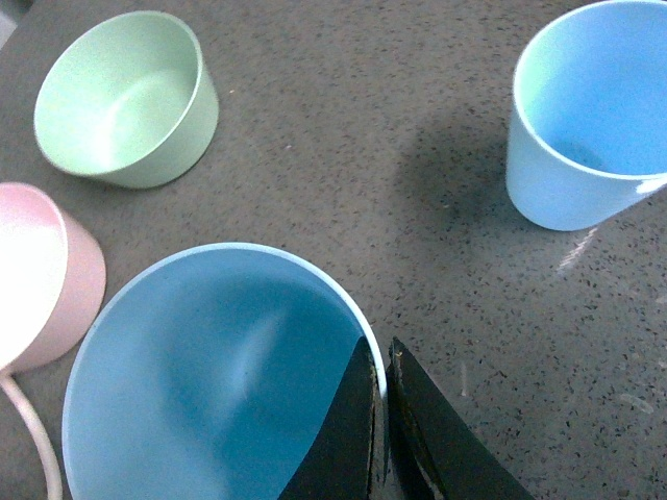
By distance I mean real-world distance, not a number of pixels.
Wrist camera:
Checking: how far is the spot at column 577, row 215 from the spot at column 562, row 265? Tell me briefly.
~3.8 cm
How far into the scene is the spot at column 243, row 410, counting from the camera? Tell me briefly.
The depth is 15.2 cm.
How far is the spot at column 147, row 172 from me, looking through this camera? Tell me briefly.
About 25.5 cm from the camera.
How far off is the spot at column 35, row 209 from whoever took this picture? Tell me briefly.
I'd estimate 26.5 cm.
What is the depth value of the spot at column 577, row 215? Tell me briefly.
It's about 18.4 cm away.
Which is closest to the camera between the spot at column 562, row 265 and the spot at column 222, row 385? Tell me briefly.
The spot at column 222, row 385 is the nearer one.
What is the depth value of the spot at column 625, row 315? Tell me briefly.
Depth: 20.0 cm.
Measure the straight-line distance from the spot at column 35, row 209 to the spot at column 243, row 410. Tell me briefly.
About 21.3 cm, straight-line.
